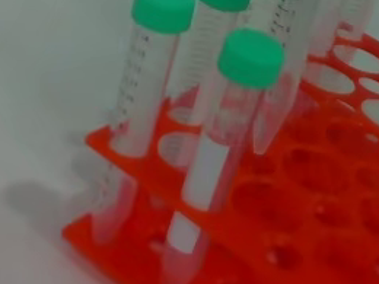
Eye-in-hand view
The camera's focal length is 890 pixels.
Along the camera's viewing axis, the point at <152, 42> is 30.1 centimeters out.
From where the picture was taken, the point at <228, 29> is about 33.4 centimeters away.
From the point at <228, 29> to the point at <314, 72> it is 11.4 centimeters.
